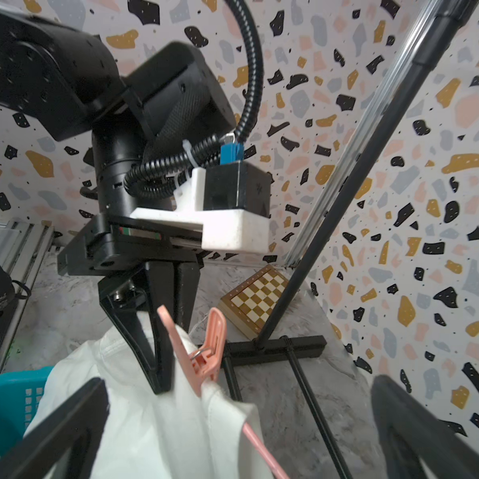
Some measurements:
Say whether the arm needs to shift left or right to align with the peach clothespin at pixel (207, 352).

Going by the photo, left.

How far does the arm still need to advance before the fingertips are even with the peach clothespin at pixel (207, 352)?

Estimated 2.1in.

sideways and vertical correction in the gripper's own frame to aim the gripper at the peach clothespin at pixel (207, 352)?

Move the gripper 0.8in left and 1.6in down.

